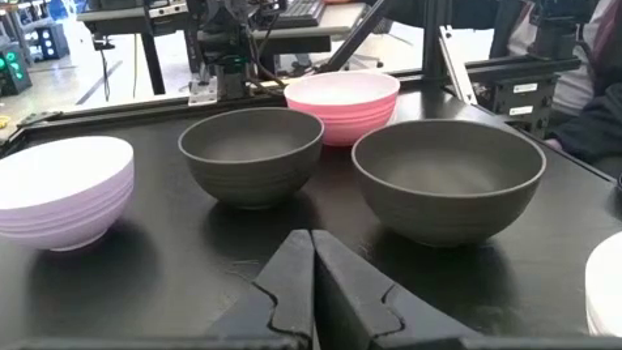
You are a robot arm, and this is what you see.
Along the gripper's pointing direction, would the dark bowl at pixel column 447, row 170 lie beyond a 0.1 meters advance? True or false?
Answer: true
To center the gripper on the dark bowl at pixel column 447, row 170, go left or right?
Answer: right
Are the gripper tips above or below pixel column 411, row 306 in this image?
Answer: above
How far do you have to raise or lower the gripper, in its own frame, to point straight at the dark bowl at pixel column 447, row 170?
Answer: down by 0.078 meters
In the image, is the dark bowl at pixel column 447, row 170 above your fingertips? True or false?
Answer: true
